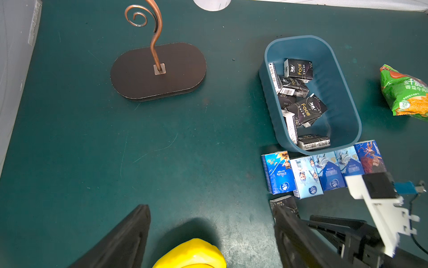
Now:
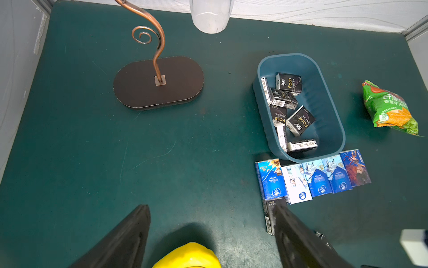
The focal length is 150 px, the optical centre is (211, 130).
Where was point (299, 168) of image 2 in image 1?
[310, 161]
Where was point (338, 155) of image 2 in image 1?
[352, 146]
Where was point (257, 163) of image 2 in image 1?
[264, 156]
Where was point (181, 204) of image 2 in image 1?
[184, 199]
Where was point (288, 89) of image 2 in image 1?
[298, 76]
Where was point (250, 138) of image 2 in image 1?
[257, 129]
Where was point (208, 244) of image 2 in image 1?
[212, 240]
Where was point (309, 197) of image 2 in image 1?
[320, 192]
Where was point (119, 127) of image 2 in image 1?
[118, 119]
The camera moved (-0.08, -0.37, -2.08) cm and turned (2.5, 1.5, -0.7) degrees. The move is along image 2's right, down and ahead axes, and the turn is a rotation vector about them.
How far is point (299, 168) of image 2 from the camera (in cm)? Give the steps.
Same point in image 1: (310, 161)
Lens distortion: small
Corrected for the turn = (310, 161) rotated by (-2.5, -1.5, 0.7) degrees = (305, 168)
Parallax in x = 305 − 299 = 6 px, too small to triangulate
Estimated depth ≈ 33.3 cm
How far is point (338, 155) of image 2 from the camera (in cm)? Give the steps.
Same point in image 1: (352, 146)
Lens distortion: small
Corrected for the turn = (352, 146) rotated by (-2.5, -1.5, 0.7) degrees = (345, 154)
Parallax in x = 345 − 338 = 7 px, too small to triangulate
Estimated depth ≈ 35.1 cm
